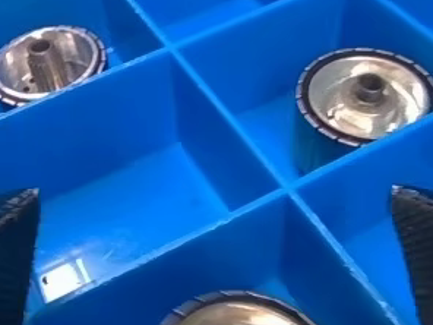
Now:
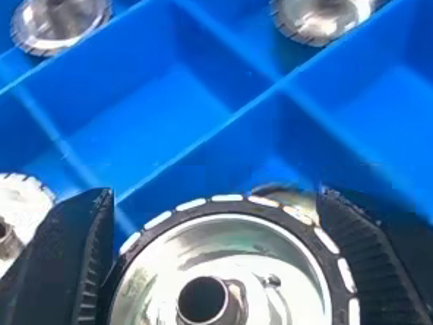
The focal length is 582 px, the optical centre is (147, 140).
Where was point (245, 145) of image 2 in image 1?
[231, 260]
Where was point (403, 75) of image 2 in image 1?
out of view
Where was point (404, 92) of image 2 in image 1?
out of view
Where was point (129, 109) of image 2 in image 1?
[108, 186]
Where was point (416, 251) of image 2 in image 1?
on the gripper
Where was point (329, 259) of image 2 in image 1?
on the gripper
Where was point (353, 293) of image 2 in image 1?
on the gripper
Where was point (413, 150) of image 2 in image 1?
out of view
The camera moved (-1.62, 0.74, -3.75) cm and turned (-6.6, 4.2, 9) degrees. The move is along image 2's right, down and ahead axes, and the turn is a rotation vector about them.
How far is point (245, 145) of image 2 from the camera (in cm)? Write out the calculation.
Same point in image 1: (231, 260)
Lens distortion: small
Corrected for the turn = (231, 260) rotated by (6.6, -4.2, -9) degrees = (199, 180)
Disparity in x = 199 − 245 = -46 px
Pixels from centre = 199 − 147 = 52 px
Depth = (focal length × move right − pixels from centre × move ahead) / disparity = (582 × (-1.62) − 52 × (-3.75)) / (-46) = (-942.84 − (-195)) / (-46) = -747.84 / (-46) = 16.3 cm
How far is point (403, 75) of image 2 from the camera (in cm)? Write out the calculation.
Same point in image 1: out of view, so can't triangulate
Estimated depth ≈ 19.5 cm
